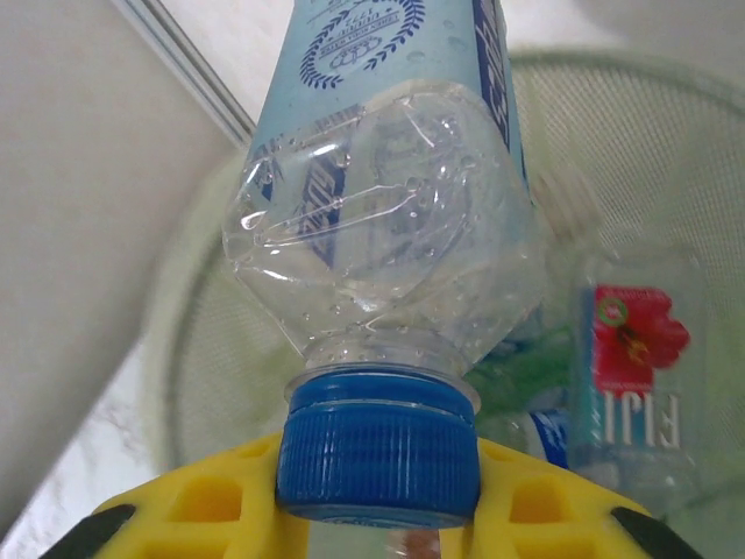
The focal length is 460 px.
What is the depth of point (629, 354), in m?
0.209
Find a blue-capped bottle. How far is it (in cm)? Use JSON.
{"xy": [381, 227], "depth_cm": 7.9}
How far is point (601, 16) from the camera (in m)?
0.374
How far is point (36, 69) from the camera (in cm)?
55.2
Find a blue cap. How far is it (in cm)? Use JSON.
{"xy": [378, 451], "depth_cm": 6.1}
